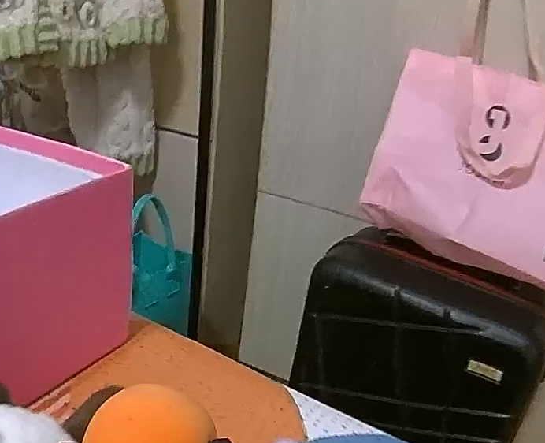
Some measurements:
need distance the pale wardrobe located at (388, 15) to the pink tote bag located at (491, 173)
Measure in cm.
29.7
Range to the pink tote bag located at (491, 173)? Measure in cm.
75.6
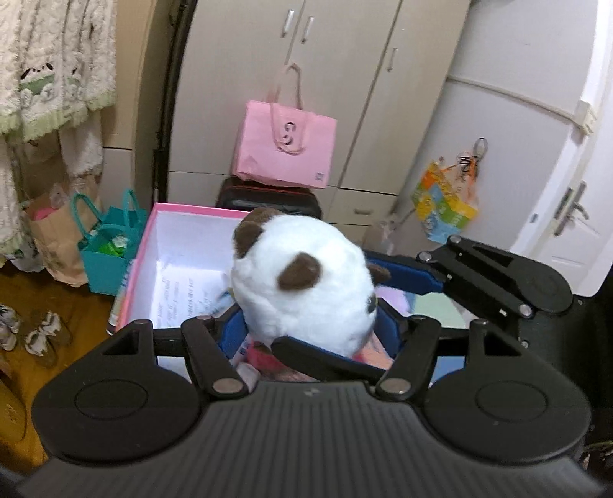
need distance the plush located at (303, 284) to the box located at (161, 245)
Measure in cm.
30.6
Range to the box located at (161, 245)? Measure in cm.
36.0
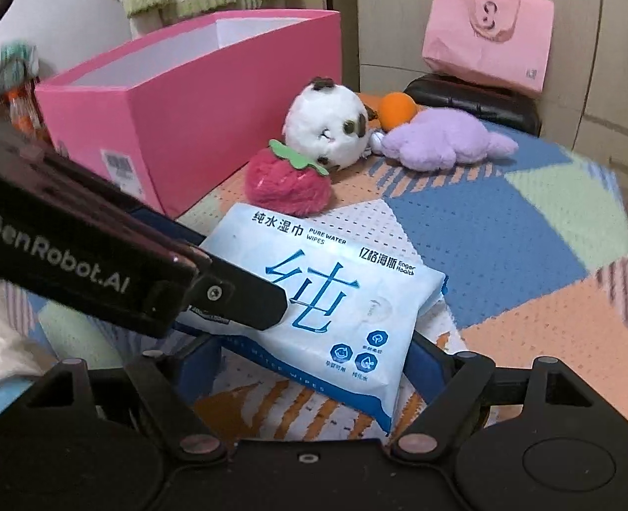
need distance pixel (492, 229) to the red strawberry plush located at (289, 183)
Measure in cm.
14.7
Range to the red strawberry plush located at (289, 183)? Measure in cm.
24.1
